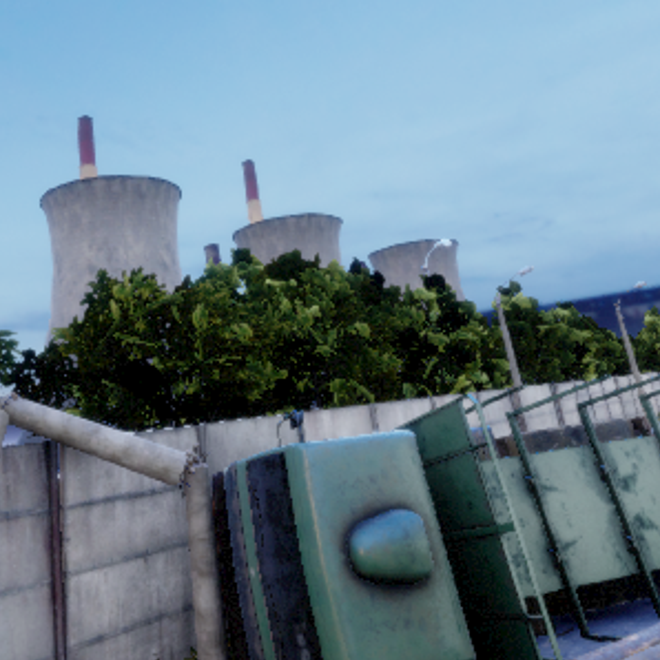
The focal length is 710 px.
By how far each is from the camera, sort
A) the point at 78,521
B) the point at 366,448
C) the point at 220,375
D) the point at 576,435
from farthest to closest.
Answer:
the point at 220,375 > the point at 576,435 > the point at 78,521 > the point at 366,448

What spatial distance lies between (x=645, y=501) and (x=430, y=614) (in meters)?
5.96

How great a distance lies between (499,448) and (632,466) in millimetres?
2221

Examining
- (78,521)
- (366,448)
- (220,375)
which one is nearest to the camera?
(366,448)

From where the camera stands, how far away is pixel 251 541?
10466 millimetres

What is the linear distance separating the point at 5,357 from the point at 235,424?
621 cm

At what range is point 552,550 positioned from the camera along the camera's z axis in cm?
1299

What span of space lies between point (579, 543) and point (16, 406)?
30.4ft

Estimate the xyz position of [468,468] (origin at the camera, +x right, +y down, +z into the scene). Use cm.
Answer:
(173, 175, 1058)

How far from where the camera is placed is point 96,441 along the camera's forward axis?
10.6 metres

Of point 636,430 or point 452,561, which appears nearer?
point 452,561

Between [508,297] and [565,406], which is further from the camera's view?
[508,297]

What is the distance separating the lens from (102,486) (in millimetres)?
11230

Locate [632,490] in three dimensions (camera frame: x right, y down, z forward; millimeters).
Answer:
(4975, 2547, 13988)

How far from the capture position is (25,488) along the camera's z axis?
34.0 ft

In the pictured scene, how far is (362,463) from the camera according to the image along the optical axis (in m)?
10.0

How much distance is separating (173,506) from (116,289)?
202 inches

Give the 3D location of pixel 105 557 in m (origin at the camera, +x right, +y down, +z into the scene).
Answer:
(-3.51, 3.36, 11.18)

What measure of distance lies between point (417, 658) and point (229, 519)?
3107 mm

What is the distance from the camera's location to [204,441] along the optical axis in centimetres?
1301

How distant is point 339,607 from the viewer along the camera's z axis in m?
9.39

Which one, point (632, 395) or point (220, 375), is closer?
point (220, 375)

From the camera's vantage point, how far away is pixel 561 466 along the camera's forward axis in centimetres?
1362
